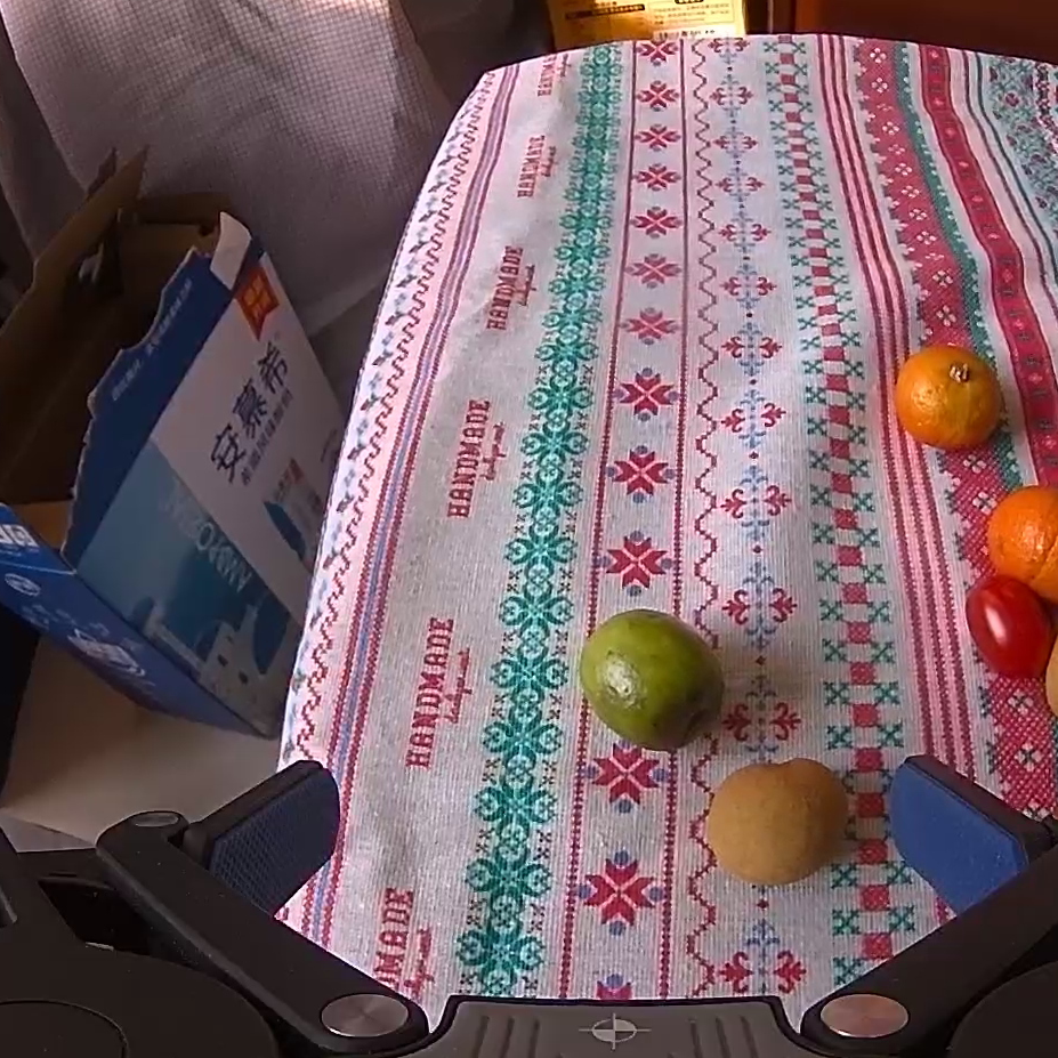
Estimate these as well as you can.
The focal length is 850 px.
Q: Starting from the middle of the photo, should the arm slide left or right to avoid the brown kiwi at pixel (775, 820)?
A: left
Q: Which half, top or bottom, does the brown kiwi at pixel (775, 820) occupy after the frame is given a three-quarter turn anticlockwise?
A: bottom
